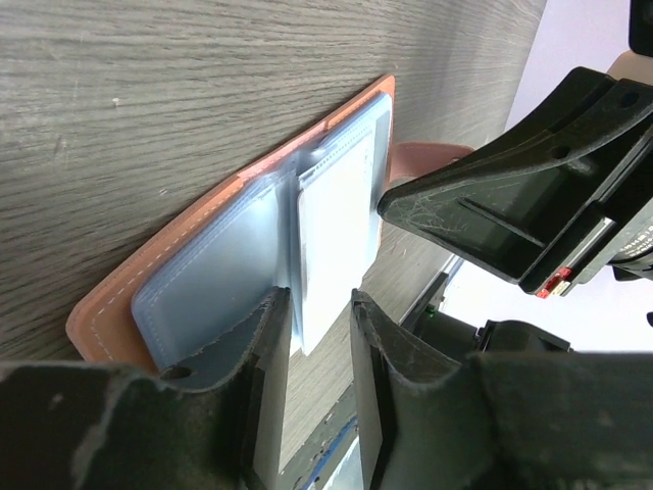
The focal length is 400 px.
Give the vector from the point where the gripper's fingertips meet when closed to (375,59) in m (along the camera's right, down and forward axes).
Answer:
(0.023, -0.095, 0.015)

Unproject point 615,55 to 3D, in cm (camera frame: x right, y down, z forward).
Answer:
(36.1, -24.0, 49.7)

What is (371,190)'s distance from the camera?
0.185m

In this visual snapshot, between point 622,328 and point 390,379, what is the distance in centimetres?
70.6

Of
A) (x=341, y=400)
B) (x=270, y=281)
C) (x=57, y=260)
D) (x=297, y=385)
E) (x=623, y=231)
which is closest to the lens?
(x=57, y=260)

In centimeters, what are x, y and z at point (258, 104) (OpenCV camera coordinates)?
(-2.0, -4.0, 11.4)

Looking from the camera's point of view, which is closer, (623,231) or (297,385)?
(623,231)

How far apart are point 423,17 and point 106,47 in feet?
0.538

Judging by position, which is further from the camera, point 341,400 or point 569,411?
point 341,400

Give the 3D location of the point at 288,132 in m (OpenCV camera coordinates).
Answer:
(-0.013, -0.037, 0.130)

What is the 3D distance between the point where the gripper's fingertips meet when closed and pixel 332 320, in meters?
0.051

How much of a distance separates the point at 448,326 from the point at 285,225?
1.113 ft

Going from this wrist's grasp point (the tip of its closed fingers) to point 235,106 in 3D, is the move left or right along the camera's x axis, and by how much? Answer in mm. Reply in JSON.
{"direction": "left", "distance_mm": 21}

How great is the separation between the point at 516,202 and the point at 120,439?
0.630 ft

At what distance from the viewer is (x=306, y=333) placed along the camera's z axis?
0.575ft

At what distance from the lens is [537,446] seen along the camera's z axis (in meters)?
0.030

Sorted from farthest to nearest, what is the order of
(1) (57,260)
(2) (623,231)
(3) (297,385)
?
(3) (297,385), (2) (623,231), (1) (57,260)

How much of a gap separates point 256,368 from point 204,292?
38 mm

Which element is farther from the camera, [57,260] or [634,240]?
[634,240]

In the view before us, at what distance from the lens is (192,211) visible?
0.340 ft

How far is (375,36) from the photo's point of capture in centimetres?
15.7

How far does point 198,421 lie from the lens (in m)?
0.050

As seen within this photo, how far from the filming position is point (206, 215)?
10.7 cm

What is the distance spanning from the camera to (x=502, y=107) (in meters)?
0.483

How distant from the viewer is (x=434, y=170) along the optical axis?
0.192 metres

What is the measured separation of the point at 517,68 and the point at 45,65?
52.7cm

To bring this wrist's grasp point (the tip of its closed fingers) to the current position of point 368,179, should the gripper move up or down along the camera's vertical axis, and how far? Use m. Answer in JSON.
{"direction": "up", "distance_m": 0.048}
